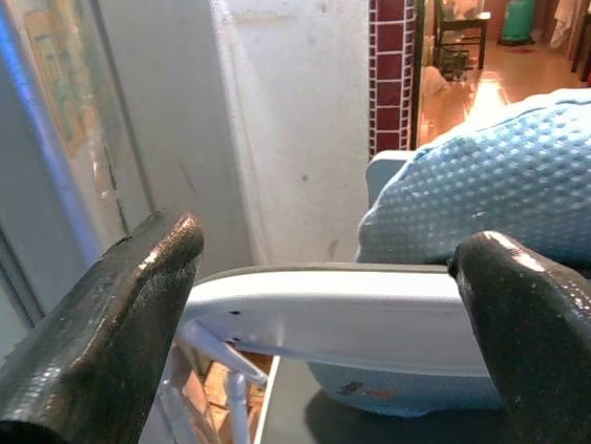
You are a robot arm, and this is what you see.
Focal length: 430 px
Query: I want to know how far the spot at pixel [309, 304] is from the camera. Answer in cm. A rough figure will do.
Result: 24
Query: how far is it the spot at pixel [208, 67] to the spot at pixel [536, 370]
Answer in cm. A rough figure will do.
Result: 82
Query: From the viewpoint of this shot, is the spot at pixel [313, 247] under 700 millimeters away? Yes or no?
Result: No.
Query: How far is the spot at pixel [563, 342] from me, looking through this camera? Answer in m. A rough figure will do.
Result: 0.07
